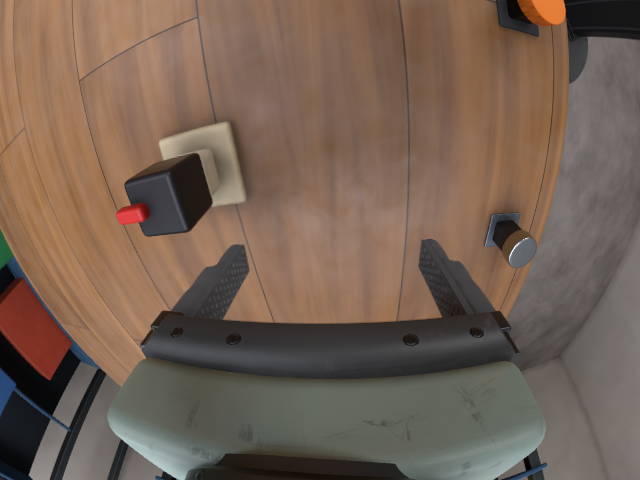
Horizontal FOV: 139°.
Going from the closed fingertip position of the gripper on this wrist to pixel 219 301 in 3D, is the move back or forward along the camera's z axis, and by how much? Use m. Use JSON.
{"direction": "back", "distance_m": 0.039}

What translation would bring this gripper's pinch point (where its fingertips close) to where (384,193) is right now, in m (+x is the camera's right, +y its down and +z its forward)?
(0.043, -0.046, 0.036)

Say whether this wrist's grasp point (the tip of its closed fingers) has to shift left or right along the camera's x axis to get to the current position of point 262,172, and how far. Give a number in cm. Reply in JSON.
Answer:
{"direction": "left", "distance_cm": 5.2}

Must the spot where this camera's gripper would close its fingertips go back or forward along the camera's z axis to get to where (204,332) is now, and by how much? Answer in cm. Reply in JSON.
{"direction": "back", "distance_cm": 9.1}

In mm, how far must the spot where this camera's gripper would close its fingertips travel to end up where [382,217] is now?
70

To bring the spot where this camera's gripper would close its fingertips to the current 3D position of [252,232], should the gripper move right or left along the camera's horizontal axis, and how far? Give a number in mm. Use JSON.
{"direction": "left", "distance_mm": 66}

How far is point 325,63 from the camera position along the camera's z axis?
0.15 metres

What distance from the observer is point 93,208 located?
215 millimetres

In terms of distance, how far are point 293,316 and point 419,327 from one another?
22.7 cm

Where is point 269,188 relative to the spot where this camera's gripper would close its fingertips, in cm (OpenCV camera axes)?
(-4.7, -5.0, 3.8)

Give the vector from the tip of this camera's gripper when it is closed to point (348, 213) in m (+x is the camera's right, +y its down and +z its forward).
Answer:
(0.015, -0.031, 0.047)

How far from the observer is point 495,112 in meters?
0.15

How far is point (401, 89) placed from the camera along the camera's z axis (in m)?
0.15

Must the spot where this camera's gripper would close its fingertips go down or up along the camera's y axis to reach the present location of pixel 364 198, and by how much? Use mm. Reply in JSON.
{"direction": "up", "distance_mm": 43}

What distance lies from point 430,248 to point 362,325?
88mm

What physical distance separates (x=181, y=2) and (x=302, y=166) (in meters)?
0.17

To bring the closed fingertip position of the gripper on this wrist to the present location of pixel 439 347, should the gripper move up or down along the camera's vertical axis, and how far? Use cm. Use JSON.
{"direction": "down", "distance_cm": 1.9}

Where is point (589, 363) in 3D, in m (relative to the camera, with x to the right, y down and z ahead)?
(2.481, 1.137, 1.301)

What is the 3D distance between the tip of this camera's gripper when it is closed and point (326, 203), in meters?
0.06

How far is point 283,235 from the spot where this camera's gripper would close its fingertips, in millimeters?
74
